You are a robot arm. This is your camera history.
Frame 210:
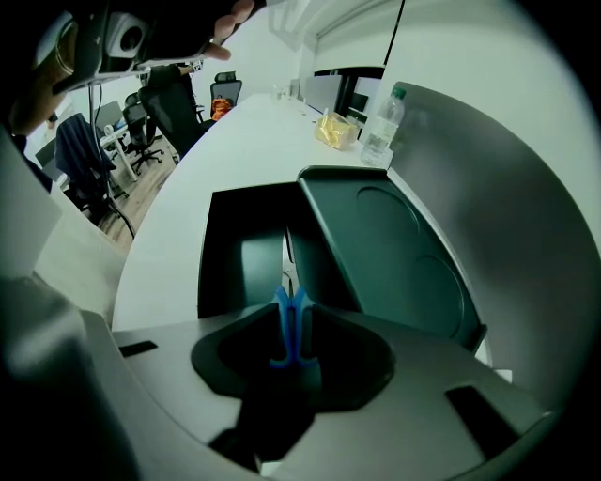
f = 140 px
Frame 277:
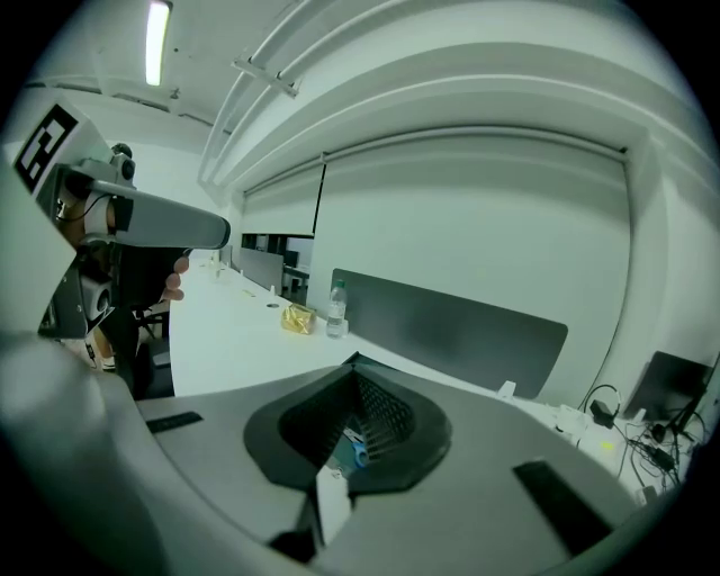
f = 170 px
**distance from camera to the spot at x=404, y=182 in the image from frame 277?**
Approximately 789 mm

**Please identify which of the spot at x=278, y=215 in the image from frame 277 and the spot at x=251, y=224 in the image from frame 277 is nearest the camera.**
The spot at x=278, y=215 in the image from frame 277

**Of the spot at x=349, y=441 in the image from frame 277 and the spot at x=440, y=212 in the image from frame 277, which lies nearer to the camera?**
The spot at x=349, y=441 in the image from frame 277

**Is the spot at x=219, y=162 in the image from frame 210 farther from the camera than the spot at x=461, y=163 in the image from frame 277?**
No

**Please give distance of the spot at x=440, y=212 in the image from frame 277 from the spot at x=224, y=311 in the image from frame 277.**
Approximately 1091 mm

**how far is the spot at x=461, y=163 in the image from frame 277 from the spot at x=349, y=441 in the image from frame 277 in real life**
Approximately 1051 mm

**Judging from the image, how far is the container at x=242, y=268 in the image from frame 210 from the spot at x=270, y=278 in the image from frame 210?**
Approximately 36 mm

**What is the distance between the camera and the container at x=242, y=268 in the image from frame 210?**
Approximately 158 mm

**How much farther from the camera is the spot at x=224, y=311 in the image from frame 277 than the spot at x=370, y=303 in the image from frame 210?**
566 mm

